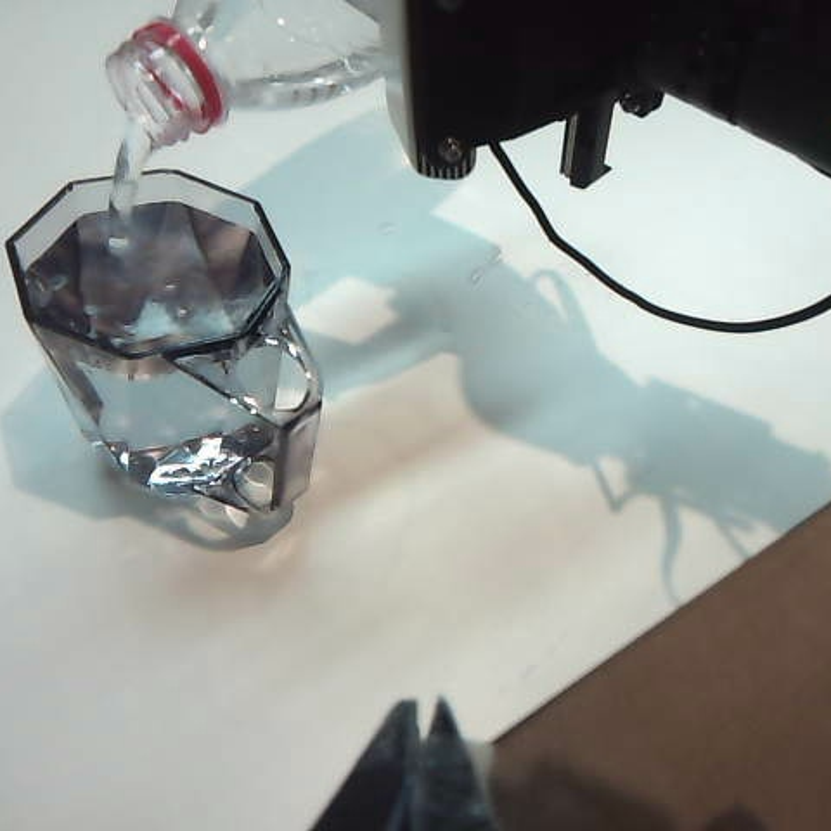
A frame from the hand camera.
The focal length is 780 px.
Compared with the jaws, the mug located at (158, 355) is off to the left.
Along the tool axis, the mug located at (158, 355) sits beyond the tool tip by 139 millimeters.
